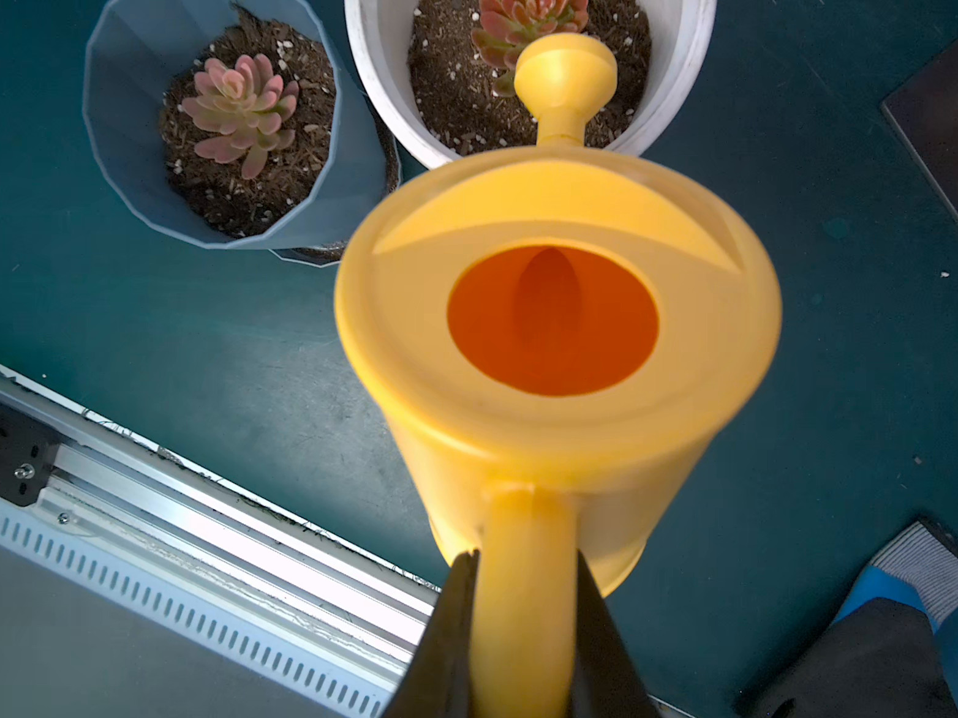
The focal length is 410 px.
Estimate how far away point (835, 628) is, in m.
0.344
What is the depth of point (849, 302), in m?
0.340
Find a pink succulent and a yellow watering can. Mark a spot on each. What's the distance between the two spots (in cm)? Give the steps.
Pink succulent: pixel (242, 104), depth: about 23.3 cm
Yellow watering can: pixel (512, 240), depth: about 9.0 cm
Difference across the image: about 18.3 cm
Depth difference = 23.3 - 9.0 = 14.3 cm
Distance = sqrt(difference across the image^2 + depth difference^2) = sqrt(18.3^2 + 14.3^2) = 23.2 cm
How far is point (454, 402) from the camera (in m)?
0.065
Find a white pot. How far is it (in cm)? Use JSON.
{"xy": [688, 28], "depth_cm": 19.5}
